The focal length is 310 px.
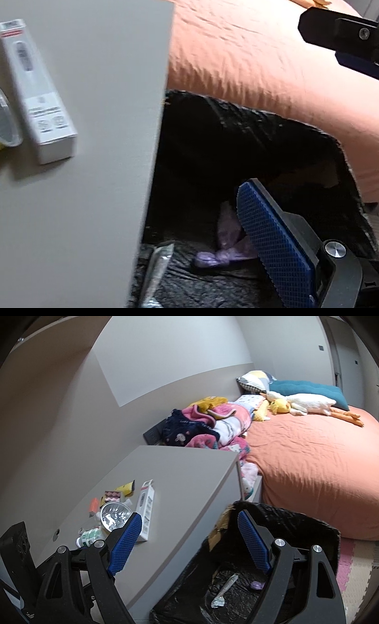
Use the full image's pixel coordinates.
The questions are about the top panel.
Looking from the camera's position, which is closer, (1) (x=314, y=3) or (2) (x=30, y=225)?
(2) (x=30, y=225)

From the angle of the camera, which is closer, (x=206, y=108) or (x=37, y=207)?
(x=37, y=207)

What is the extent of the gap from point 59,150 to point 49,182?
0.024 m

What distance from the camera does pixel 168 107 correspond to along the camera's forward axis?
44.6cm

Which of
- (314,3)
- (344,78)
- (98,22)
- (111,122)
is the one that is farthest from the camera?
(314,3)

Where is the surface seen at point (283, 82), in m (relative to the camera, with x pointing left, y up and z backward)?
(-0.312, 0.216, -0.959)

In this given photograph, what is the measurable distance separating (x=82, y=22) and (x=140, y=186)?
0.722 feet

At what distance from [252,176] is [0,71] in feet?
1.425

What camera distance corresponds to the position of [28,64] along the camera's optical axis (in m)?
0.221

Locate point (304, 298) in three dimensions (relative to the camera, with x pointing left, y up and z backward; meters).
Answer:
(-0.032, -0.039, -0.073)

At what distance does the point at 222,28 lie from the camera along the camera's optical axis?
3.380 ft

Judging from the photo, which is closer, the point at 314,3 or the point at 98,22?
the point at 98,22

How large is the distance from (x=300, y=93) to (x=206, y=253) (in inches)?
26.07

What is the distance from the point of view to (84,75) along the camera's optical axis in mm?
273

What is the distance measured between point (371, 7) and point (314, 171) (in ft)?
8.617

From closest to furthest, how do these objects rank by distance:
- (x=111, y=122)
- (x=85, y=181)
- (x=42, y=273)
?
1. (x=42, y=273)
2. (x=85, y=181)
3. (x=111, y=122)

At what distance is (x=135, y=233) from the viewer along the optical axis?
0.665 ft

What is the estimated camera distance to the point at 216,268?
51.5 centimetres

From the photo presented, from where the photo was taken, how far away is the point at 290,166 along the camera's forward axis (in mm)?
526

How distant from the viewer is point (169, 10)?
40.8 centimetres

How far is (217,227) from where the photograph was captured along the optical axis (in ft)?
1.812

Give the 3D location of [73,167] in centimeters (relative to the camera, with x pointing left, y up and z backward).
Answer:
(8.3, -1.1, -21.4)

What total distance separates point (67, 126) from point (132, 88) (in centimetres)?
9.8
